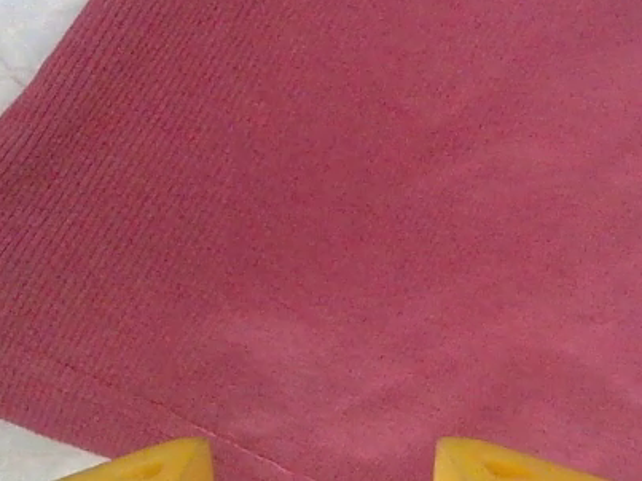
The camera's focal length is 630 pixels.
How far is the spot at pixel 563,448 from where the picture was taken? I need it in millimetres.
163

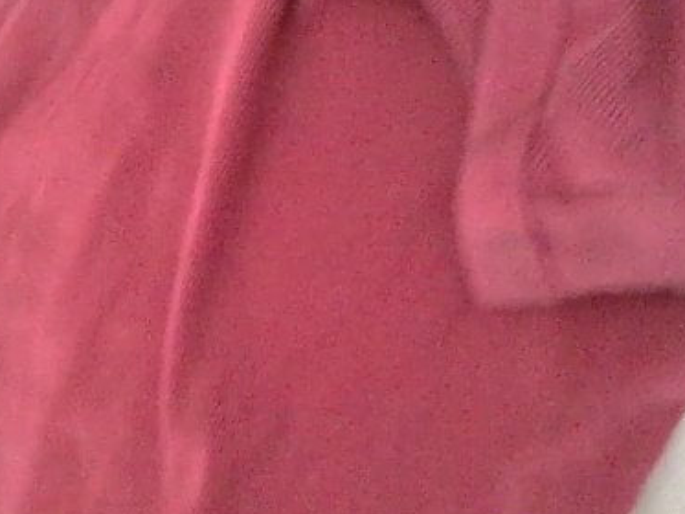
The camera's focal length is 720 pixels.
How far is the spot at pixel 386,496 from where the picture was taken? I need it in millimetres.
206

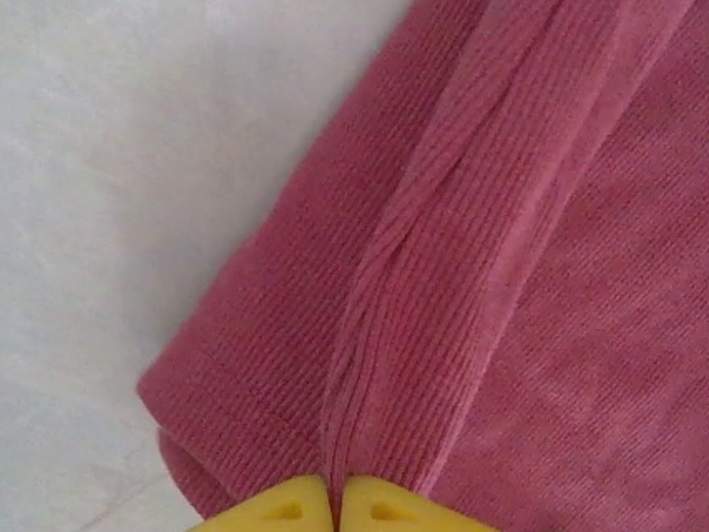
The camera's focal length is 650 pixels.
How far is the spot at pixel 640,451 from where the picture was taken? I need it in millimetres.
186

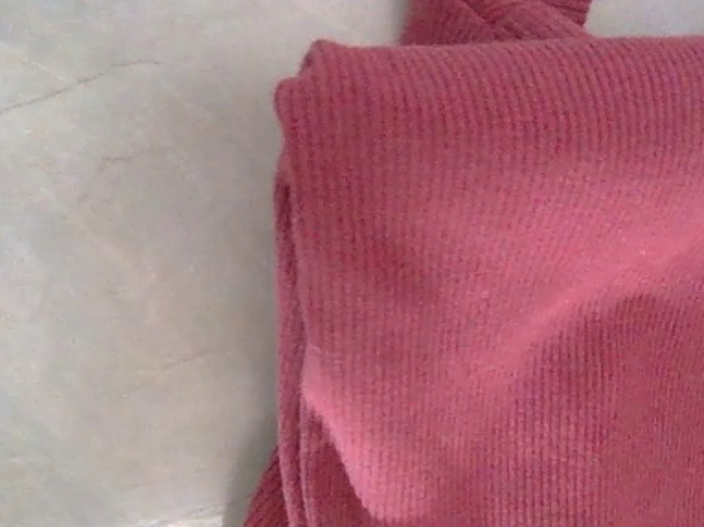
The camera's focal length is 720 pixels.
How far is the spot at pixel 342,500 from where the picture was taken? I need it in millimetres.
134

